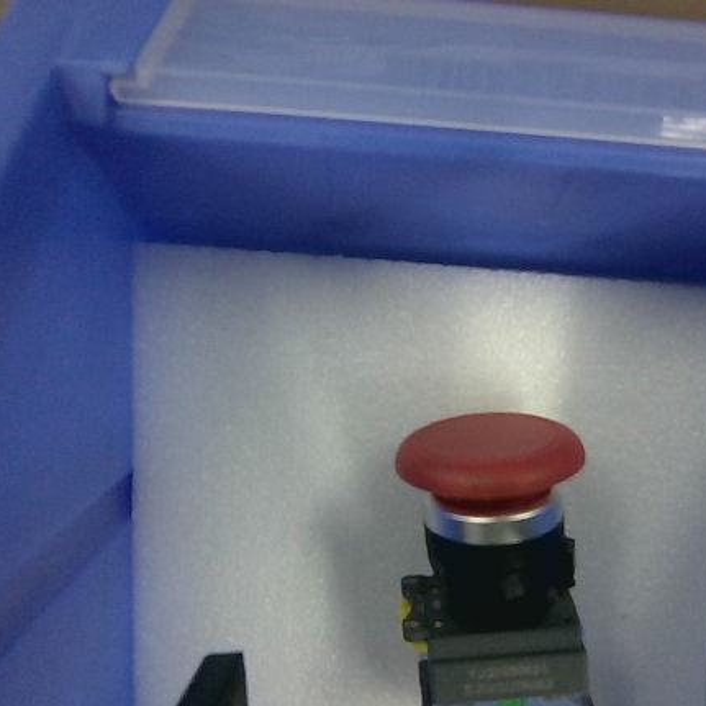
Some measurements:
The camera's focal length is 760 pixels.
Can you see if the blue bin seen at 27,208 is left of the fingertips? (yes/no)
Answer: yes
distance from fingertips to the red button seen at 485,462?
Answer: My estimate: 1.8 in.
